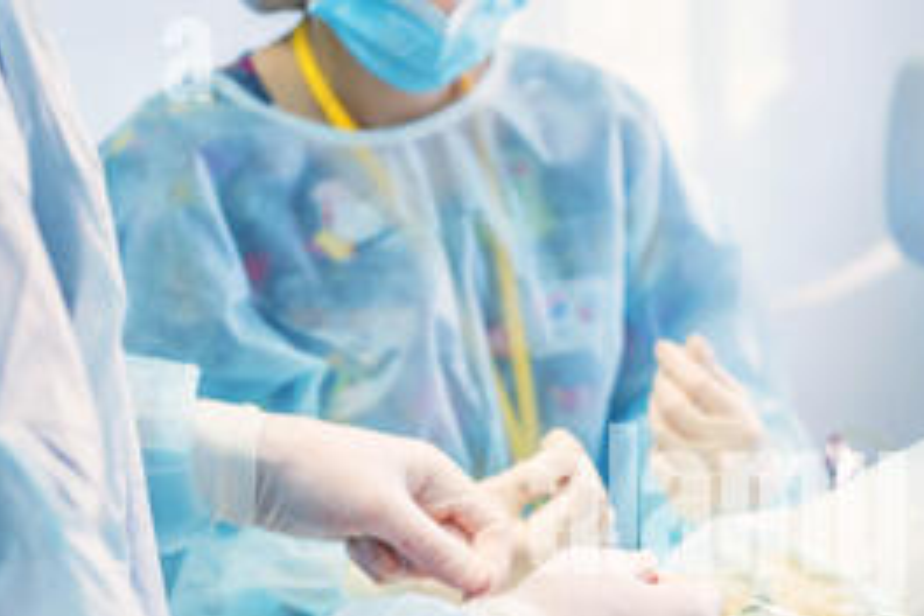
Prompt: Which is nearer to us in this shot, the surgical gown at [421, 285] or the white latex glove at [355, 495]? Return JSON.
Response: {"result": "white latex glove"}

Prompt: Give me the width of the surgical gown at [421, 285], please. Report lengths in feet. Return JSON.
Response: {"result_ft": 1.5}

